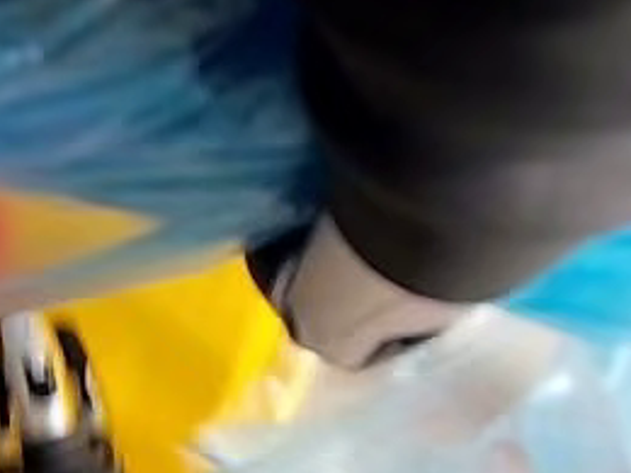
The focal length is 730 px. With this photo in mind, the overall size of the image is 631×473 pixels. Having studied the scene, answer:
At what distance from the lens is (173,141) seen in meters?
0.092

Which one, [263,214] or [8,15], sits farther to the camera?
[263,214]

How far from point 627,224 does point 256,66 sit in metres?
0.044

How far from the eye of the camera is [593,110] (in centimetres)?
6.7

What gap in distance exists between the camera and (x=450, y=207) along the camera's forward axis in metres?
0.080

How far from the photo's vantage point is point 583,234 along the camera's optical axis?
0.083 metres

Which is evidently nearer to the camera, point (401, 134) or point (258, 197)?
point (401, 134)

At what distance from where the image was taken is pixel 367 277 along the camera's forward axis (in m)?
0.101

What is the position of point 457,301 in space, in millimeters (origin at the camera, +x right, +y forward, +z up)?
(18, 98, -9)

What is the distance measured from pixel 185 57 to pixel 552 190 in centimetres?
4.3

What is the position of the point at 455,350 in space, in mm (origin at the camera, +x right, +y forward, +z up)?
(36, 194, -30)

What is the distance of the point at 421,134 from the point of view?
0.073 m

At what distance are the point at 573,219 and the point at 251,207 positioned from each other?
0.041m

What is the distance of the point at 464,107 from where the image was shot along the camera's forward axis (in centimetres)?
6.8

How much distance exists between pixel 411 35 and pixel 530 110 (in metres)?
0.012

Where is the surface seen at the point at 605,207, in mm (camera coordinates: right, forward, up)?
(29, 79, 3)

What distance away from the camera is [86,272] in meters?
0.120

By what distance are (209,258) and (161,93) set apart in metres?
0.031

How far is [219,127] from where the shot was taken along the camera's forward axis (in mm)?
92

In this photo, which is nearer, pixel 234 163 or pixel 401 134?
pixel 401 134
